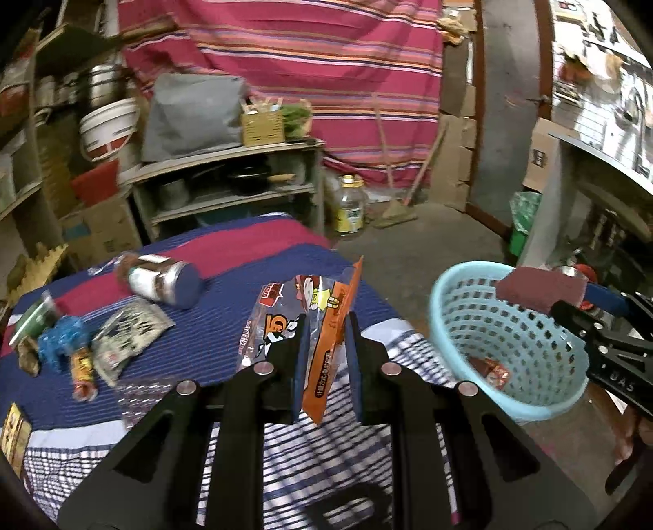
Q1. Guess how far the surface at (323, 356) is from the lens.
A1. 0.114 metres.

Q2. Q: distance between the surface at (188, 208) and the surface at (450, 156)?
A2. 1.664 metres.

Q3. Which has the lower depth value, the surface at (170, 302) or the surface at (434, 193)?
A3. The surface at (170, 302).

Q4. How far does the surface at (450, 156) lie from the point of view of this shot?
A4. 1.539 metres.

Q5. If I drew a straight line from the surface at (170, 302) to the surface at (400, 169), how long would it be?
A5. 1.574 metres.

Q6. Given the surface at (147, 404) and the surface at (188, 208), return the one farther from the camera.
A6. The surface at (188, 208).

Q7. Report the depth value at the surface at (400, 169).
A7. 1.526 metres.

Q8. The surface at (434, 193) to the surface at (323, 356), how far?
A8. 1.882 metres.

